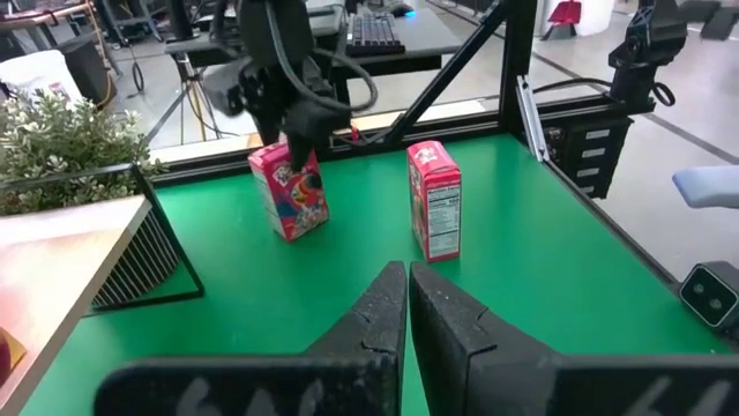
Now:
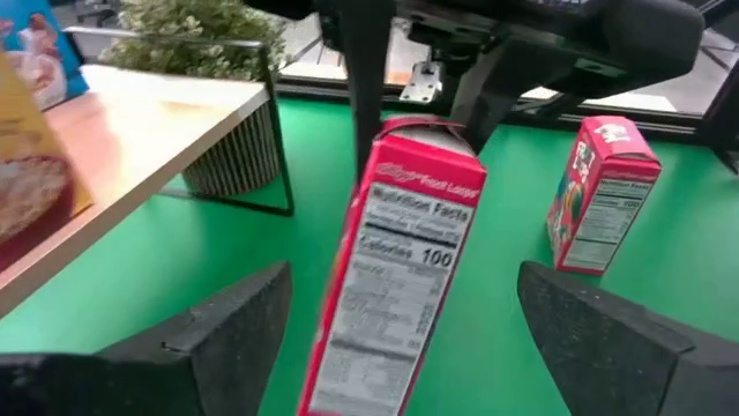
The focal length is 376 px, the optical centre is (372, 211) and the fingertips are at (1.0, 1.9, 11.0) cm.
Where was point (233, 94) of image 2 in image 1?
[118, 212]
